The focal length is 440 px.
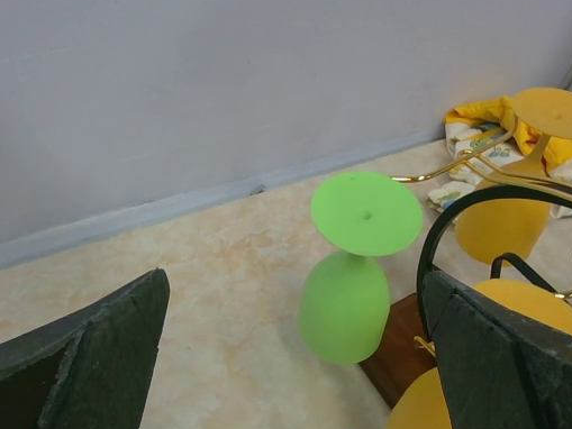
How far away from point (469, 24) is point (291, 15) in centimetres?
29.3

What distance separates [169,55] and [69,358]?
0.45m

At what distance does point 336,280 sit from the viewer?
0.34 meters

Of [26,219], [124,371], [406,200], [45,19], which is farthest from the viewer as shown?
[26,219]

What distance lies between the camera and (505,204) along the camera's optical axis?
1.370 ft

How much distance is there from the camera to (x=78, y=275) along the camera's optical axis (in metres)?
0.53

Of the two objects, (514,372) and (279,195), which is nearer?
(514,372)

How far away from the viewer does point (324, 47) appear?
556 mm

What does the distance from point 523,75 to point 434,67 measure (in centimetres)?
22.7

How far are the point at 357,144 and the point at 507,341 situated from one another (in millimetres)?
645

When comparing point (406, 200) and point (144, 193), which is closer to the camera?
point (406, 200)

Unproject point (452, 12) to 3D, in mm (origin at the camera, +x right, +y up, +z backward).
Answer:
(229, 278, -605)

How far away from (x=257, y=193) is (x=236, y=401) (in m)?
0.30

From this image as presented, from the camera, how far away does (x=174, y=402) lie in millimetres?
442

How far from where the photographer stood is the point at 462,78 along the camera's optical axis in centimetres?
71.0

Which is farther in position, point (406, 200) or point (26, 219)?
point (26, 219)

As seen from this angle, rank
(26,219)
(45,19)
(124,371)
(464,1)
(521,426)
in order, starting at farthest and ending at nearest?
(464,1) > (26,219) > (45,19) > (124,371) > (521,426)

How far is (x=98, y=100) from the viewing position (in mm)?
479

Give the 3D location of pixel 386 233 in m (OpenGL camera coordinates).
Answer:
(0.065, -0.012, -0.283)

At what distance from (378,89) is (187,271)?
0.38 m

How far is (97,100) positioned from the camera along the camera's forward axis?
47.8 cm

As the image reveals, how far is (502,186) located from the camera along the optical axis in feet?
1.06

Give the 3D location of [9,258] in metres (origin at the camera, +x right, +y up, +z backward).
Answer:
(-0.344, -0.055, -0.545)
